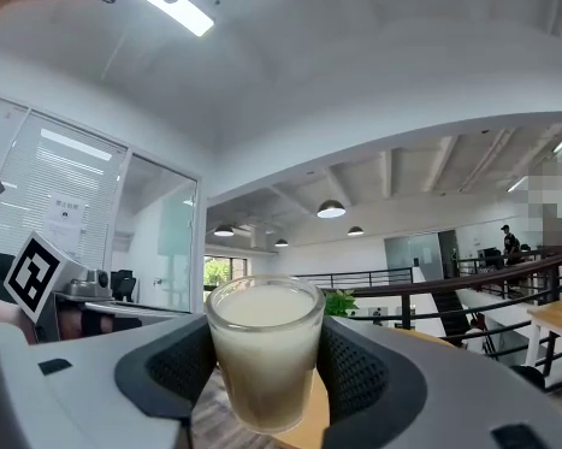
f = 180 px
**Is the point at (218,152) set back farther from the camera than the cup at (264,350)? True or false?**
True.

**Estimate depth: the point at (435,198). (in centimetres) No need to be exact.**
551 centimetres.

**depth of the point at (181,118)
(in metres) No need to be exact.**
2.13 metres.

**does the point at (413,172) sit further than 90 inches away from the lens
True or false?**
True.

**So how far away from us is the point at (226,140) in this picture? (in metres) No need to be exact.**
2.56 metres.

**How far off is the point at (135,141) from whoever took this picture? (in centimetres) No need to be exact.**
157 centimetres.

